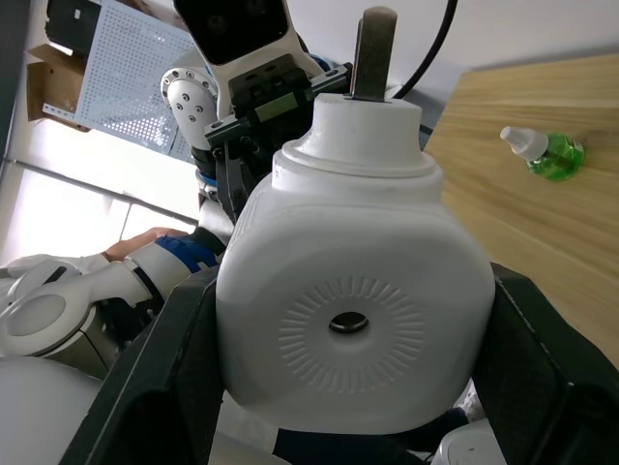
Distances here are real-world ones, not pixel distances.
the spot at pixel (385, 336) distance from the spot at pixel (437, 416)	0.025m
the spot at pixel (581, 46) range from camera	0.400m
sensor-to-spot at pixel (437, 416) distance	0.085m
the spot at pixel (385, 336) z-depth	0.079m
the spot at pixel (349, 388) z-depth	0.083m
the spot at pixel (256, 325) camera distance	0.075m
